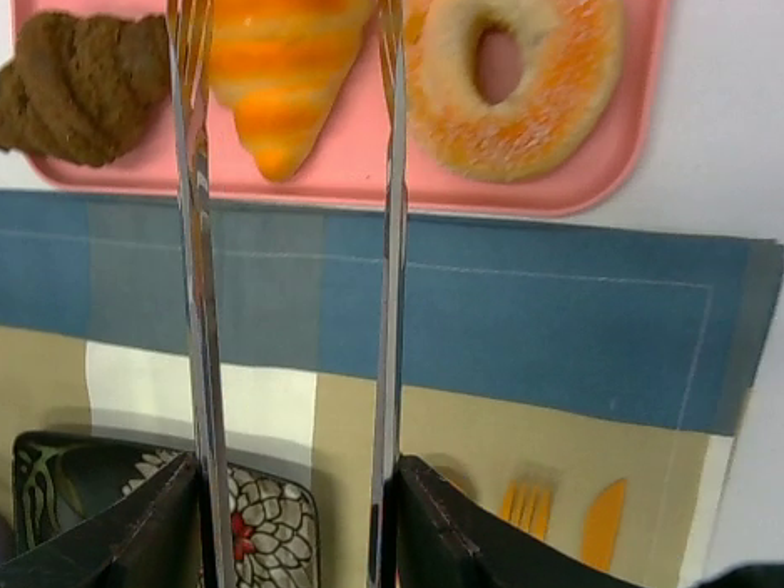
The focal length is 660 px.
Someone wants to drag the sprinkled donut at column 560, row 14 to the croissant at column 286, row 45. Do they drag it right or left in the picture?
Left
Find the pink tray at column 341, row 172 in the image. Is the sprinkled donut at column 560, row 14 to the right or left of it?
Right
Up or down in the image: which way must the pink tray at column 341, row 172 move to reach the sprinkled donut at column 560, row 14?
Up
